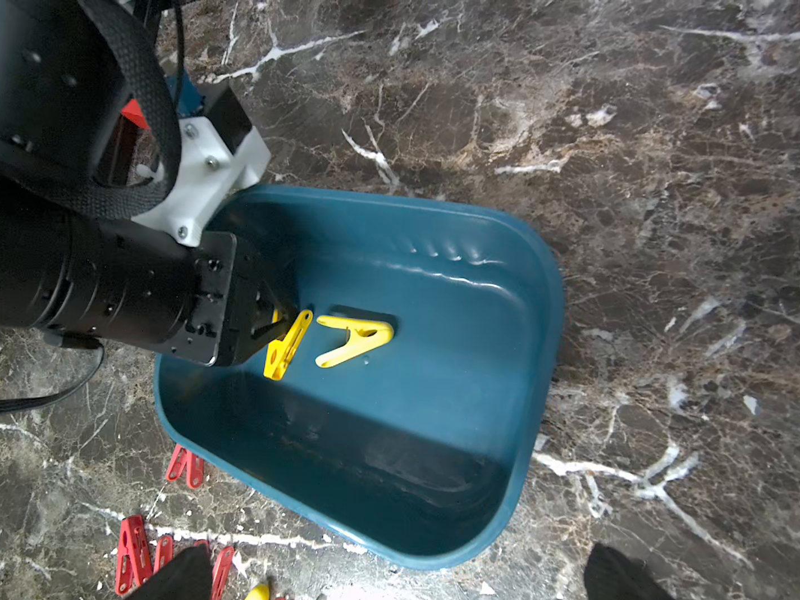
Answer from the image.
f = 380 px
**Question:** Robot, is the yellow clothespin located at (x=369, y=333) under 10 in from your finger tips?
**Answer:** yes

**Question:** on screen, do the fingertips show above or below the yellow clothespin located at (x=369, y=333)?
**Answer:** below

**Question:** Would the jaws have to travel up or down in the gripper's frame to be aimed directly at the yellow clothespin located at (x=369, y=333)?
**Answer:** down

